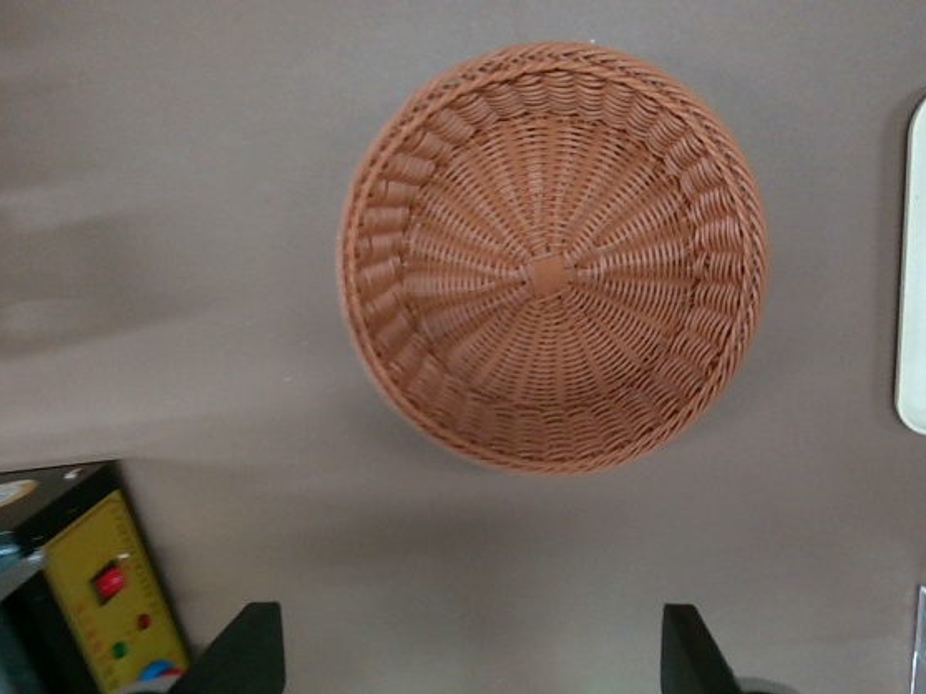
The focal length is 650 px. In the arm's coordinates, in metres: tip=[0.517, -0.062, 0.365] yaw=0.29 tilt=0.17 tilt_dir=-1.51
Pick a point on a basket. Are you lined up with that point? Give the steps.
Basket: pixel (551, 249)
Spot straight below the gripper: (523, 325)
Offset right in the image ≈ 0.021 m
Offset up in the image ≈ 0.057 m
Image right, in the arm's axes = (cos(yaw), sin(yaw)) = (cos(0.29), sin(0.29)) = (0.958, 0.286)
Image up, in the arm's axes = (-sin(yaw), cos(yaw)) = (-0.286, 0.958)
Move = offset right * image right + offset up * image up = 0.021 * (0.958, 0.286) + 0.057 * (-0.286, 0.958) = (0.004, 0.061) m
New position = tip + move = (0.517, -0.062) + (0.004, 0.061) = (0.521, -0.001) m
Length of the move = sqrt(0.004^2 + 0.061^2) = 0.061 m
Lined up (within 0.02 m)? 0.061 >= 0.02, so no
